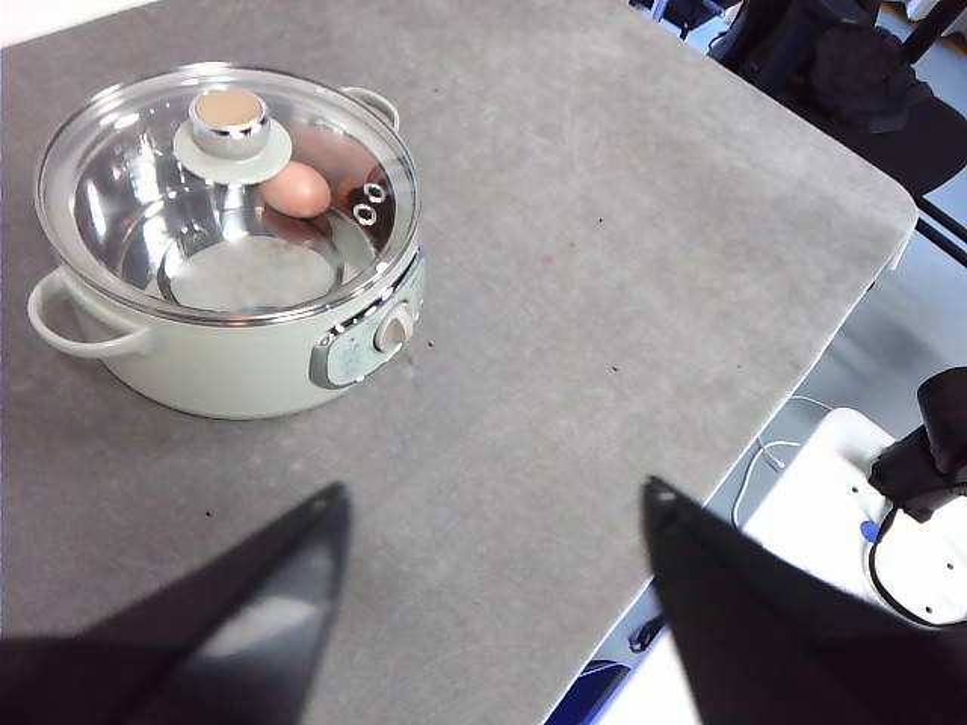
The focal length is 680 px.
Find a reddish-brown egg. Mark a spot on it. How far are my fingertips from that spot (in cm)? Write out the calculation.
Where the fingertips would meet: at (494, 501), depth ~ 13.3 cm
Reddish-brown egg: at (295, 189), depth ~ 52.8 cm
Ahead = object depth - fingertip depth = 52.8 - 13.3 = 39.5 cm
Right of the fingertips ~ -15.3 cm
Down from the fingertips ~ -16.1 cm
Straight-line distance = sqrt(ahead**2 + right**2 + down**2) = sqrt(39.5**2 + (-15.3)**2 + (-16.1)**2) = 45.3 cm
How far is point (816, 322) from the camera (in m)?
0.684
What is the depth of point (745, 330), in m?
0.661
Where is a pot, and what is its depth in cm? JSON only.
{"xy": [227, 354], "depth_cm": 41.9}
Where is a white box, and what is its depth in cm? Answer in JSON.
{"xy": [868, 514], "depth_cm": 57.8}
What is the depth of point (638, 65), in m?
0.871
